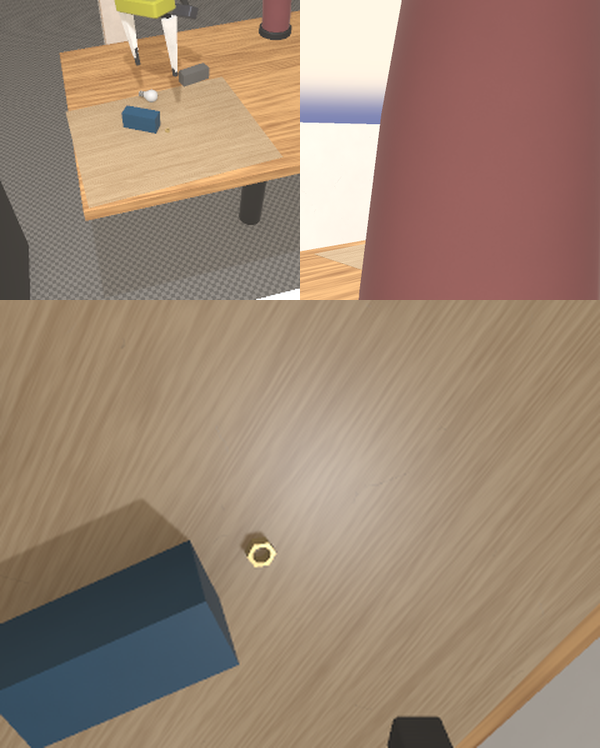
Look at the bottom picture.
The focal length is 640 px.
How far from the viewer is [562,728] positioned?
0.670 m

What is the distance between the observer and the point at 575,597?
0.299 meters

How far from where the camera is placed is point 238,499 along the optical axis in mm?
230

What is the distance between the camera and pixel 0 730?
9.77 inches

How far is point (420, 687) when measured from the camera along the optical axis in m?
0.301
